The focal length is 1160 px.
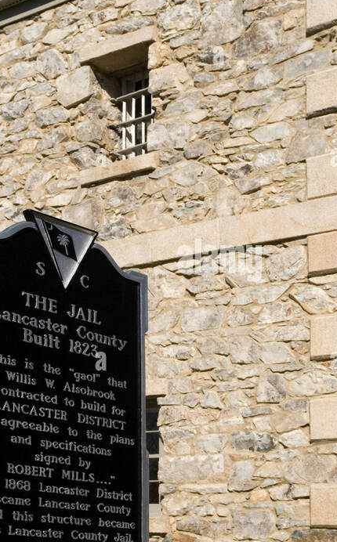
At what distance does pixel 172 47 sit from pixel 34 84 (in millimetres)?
2020

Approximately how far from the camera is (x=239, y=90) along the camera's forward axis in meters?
11.7

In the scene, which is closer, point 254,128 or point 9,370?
point 9,370

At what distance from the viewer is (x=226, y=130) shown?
1169 cm

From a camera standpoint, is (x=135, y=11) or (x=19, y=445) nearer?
(x=19, y=445)

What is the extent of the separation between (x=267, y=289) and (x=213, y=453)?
5.45ft

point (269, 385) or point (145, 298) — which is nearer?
point (145, 298)

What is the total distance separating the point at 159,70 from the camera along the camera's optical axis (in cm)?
1244

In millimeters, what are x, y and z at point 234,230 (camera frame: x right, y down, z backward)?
(647, -394, -11346)

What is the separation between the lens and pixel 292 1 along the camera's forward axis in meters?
11.4

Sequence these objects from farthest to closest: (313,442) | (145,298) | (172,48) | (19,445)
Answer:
1. (172,48)
2. (313,442)
3. (145,298)
4. (19,445)

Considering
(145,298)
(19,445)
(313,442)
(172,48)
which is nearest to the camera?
(19,445)

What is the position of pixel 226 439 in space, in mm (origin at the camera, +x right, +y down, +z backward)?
(555, 1600, -11024)

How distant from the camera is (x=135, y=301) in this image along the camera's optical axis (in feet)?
21.3

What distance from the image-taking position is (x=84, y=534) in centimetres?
581

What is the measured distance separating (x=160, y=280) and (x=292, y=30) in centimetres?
282

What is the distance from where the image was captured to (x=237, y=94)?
11687mm

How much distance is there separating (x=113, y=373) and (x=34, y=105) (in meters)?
7.88

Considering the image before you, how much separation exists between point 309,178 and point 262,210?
598 mm

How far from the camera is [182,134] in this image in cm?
1206

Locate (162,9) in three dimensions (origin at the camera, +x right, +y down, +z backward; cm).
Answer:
(-6, -282, -1261)

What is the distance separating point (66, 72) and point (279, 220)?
3678 millimetres

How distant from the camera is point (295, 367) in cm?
1061
